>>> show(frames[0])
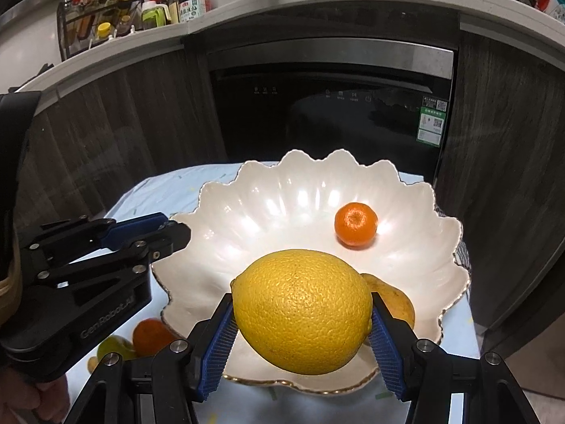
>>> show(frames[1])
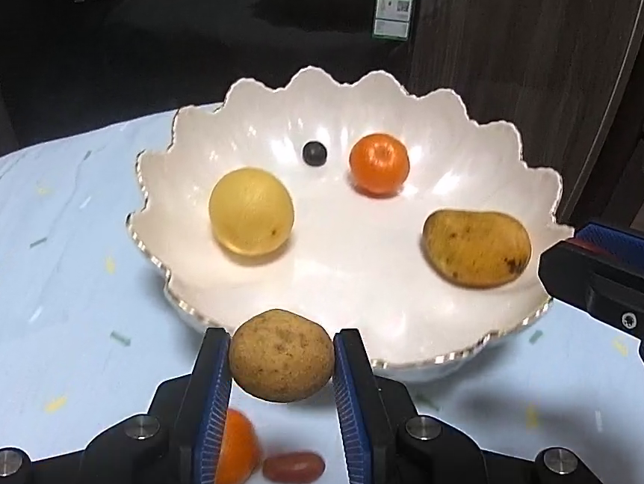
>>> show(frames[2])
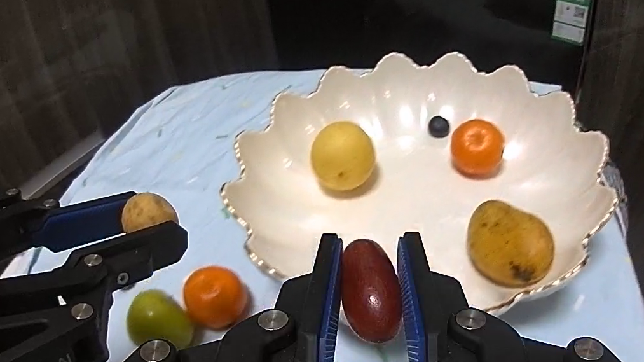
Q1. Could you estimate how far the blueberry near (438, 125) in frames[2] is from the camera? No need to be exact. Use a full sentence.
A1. The depth of the blueberry near (438, 125) in frames[2] is 38 cm.

